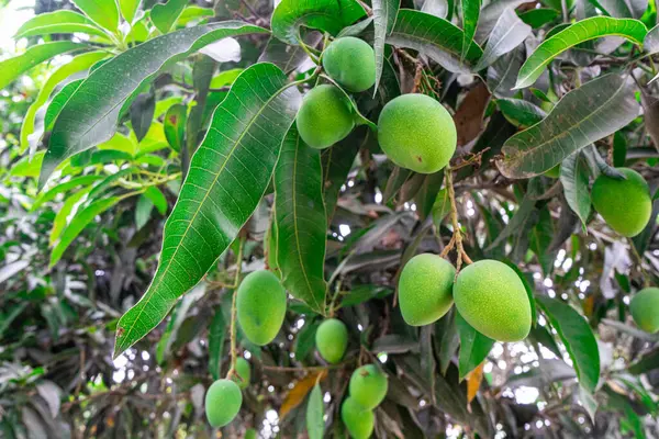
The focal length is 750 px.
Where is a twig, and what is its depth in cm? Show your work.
Pixel: (234, 308)
Opposite edges: (231, 376), (242, 233)
Size in the image = √((242 − 231)² + (376 − 233)²) = 143 px
Actual size ≈ 14.7 cm
Distance = focal length × actual size ÷ size in the image = 750 × 14.7 ÷ 143 = 77.1 cm
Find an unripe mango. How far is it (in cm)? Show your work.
Pixel: (493, 301)
Opposite edges: (466, 267), (523, 338)
Size in the image = √((523 − 466)² + (338 − 267)²) = 91 px
Actual size ≈ 6.7 cm
Distance = focal length × actual size ÷ size in the image = 750 × 6.7 ÷ 91 = 55.2 cm
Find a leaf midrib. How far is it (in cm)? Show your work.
Pixel: (198, 210)
Opposite edges: (125, 339), (283, 87)
Size in the image = √((283 − 125)² + (339 − 87)²) = 297 px
Actual size ≈ 22.6 cm
Distance = focal length × actual size ÷ size in the image = 750 × 22.6 ÷ 297 = 57.1 cm
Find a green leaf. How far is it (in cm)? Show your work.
Pixel: (218, 191)
Opposite edges: (114, 356), (281, 72)
Size in the image = √((281 − 114)² + (356 − 72)²) = 329 px
Actual size ≈ 23.8 cm
Distance = focal length × actual size ÷ size in the image = 750 × 23.8 ÷ 329 = 54.3 cm
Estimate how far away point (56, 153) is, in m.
0.620
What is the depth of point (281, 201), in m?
0.660
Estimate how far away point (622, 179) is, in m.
0.672
